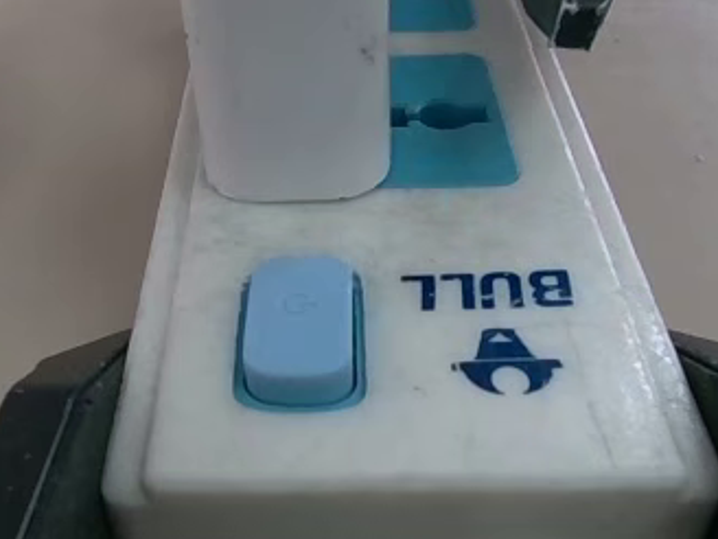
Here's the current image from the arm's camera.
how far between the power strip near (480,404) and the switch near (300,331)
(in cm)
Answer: 1.9 cm
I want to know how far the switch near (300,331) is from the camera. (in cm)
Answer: 8.8 cm
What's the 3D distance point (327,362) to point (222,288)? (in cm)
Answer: 1.9 cm
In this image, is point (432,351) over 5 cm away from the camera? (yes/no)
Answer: yes
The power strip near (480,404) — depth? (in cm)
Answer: 8.5 cm
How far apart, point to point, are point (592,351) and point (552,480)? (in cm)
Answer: 1.7 cm
